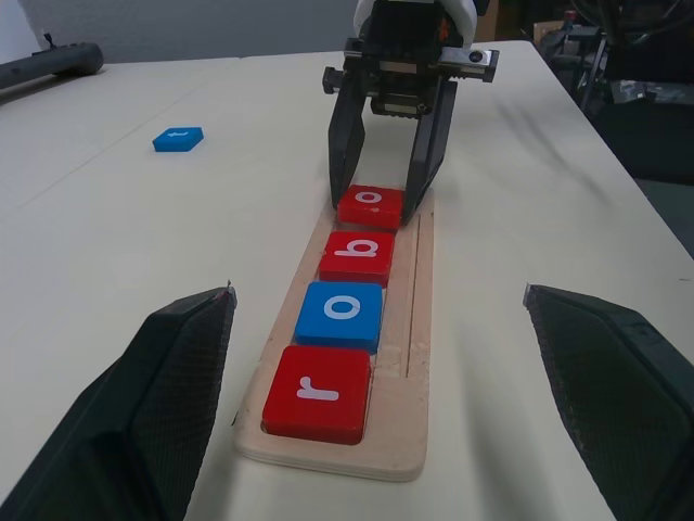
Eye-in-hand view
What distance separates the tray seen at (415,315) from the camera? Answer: 0.166 meters.
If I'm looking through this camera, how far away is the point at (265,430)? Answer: 0.132 meters.
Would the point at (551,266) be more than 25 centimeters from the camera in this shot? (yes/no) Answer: No.
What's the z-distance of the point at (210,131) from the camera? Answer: 0.367 meters.
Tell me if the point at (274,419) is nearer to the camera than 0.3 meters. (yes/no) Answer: Yes.
